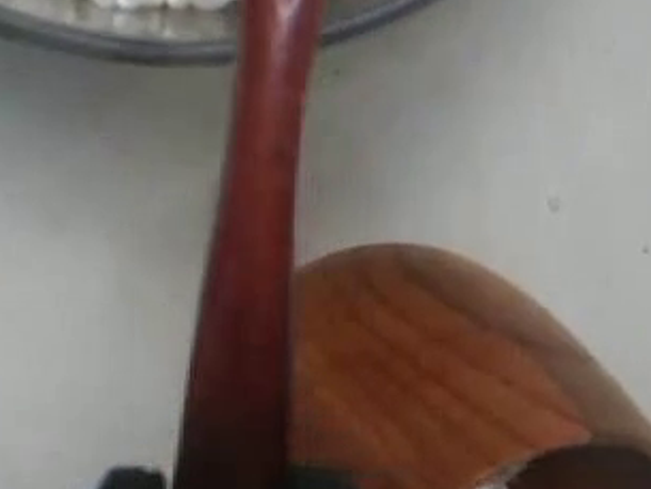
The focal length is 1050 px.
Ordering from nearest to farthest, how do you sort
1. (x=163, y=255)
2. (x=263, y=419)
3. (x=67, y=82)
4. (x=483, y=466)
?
(x=263, y=419) → (x=483, y=466) → (x=67, y=82) → (x=163, y=255)

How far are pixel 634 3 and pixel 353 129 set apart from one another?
0.069 meters

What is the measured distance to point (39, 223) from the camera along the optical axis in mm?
192

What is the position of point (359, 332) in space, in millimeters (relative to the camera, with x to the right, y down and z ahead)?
(6, 15, 183)

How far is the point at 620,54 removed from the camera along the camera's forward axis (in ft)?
0.782

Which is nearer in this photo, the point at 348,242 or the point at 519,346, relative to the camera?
the point at 519,346

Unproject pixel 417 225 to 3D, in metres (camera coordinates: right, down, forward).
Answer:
(0.020, -0.004, 0.235)

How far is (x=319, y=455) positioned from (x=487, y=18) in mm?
99

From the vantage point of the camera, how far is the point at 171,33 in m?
0.127

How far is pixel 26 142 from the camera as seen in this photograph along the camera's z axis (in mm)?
184

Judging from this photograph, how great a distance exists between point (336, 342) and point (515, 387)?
3.1 cm

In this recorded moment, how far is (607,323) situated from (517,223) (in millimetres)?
48

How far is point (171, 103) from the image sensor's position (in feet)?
0.636

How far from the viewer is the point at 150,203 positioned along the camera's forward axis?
20.1 centimetres

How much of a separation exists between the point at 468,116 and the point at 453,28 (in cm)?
2.0

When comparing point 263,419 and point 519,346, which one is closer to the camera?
point 263,419

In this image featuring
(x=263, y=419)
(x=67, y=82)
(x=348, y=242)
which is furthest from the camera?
(x=348, y=242)

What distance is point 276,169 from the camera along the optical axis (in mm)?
111

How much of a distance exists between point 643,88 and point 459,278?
79 millimetres

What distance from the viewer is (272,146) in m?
0.110

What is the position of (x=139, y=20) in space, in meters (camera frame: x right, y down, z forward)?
(-0.023, -0.027, 0.127)

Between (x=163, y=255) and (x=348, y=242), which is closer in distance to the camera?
(x=163, y=255)

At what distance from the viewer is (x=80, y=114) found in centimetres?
18.7
